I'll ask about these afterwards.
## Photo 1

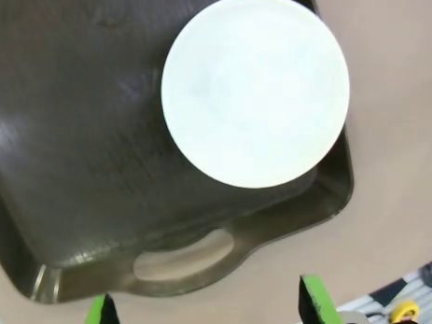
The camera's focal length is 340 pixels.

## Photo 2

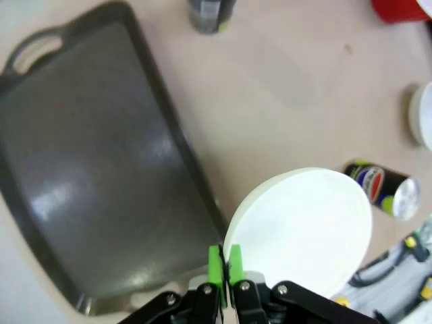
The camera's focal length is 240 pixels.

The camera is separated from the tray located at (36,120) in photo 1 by 22.3 cm.
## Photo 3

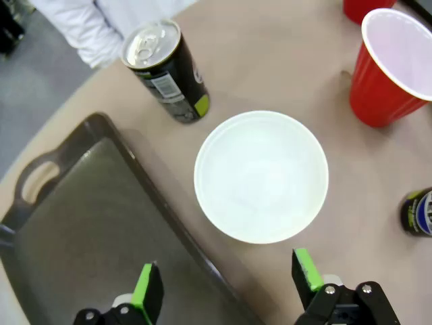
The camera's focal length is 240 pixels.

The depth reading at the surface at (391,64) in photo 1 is 25.2 cm.
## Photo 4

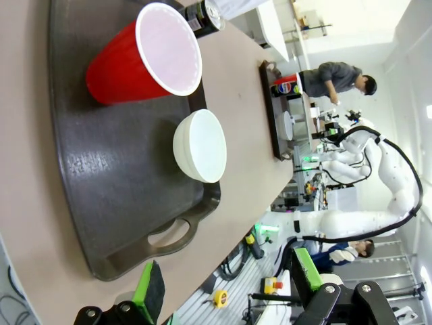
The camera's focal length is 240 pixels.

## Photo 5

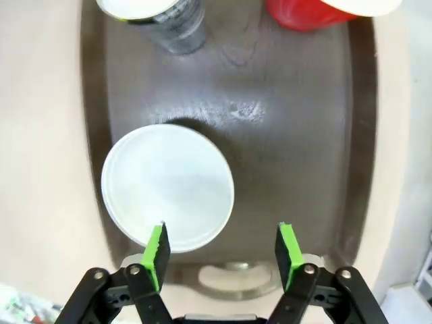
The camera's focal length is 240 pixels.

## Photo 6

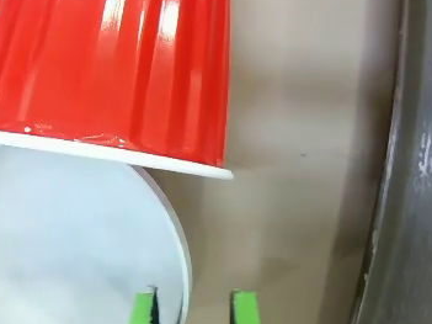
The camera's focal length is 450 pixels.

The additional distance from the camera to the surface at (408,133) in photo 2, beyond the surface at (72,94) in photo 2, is 5.2 cm.
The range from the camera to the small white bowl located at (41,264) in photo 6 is 19.0 cm.
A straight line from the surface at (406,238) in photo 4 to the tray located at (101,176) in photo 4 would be 523.3 cm long.
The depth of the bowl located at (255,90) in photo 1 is 18.9 cm.
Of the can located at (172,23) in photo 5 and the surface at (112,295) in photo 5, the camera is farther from the can located at (172,23) in photo 5.
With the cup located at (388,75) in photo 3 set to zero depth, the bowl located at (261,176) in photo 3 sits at 6.3 cm.
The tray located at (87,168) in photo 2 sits 28.2 cm from the camera.
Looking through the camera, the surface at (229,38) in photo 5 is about 20.4 cm away.
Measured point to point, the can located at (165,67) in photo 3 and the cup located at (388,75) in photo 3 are 16.9 cm apart.
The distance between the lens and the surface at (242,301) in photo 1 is 29.6 cm.
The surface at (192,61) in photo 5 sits 21.2 cm from the camera.
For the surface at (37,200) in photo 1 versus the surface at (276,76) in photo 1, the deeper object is the surface at (37,200) in photo 1.
